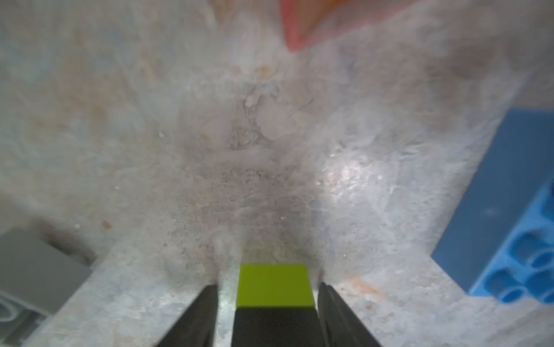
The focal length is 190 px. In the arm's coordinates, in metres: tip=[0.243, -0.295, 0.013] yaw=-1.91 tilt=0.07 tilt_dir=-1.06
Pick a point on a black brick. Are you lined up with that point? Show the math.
Black brick: at (275, 327)
Spot straight below the gripper: (269, 292)
Error right in the picture ≈ 0.002 m
Error up in the picture ≈ 0.016 m, after correcting for the viewing angle (in raw pixels, the point is below the landing spot)
Picture right, in the arm's axes = (cos(yaw), sin(yaw)) = (cos(-1.91), sin(-1.91)) = (-0.333, -0.943)
Picture up, in the arm's axes = (-sin(yaw), cos(yaw)) = (0.943, -0.333)
Move = error right × picture right + error up × picture up = 0.002 × (-0.333, -0.943) + 0.016 × (0.943, -0.333) = (0.014, -0.007) m
Target = tip + move = (0.243, -0.295) + (0.014, -0.007) = (0.257, -0.302) m
Distance to move = √(0.014² + (-0.007)²) = 0.016 m
Lined up (within 0.02 m)? 0.016 < 0.02, so yes
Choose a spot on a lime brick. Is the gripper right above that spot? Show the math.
Lime brick: at (274, 285)
Spot straight below the gripper: (269, 292)
Error right in the picture ≈ 0.003 m
Error up in the picture ≈ 0.017 m
Picture right, in the arm's axes = (cos(yaw), sin(yaw)) = (cos(-1.91), sin(-1.91)) = (-0.333, -0.943)
Picture up, in the arm's axes = (-sin(yaw), cos(yaw)) = (0.943, -0.333)
Move = error right × picture right + error up × picture up = 0.003 × (-0.333, -0.943) + 0.017 × (0.943, -0.333) = (0.015, -0.008) m
Target = tip + move = (0.243, -0.295) + (0.015, -0.008) = (0.258, -0.303) m
Distance to move = √(0.015² + (-0.008)²) = 0.017 m
Lined up (within 0.02 m)? 0.017 < 0.02, so yes
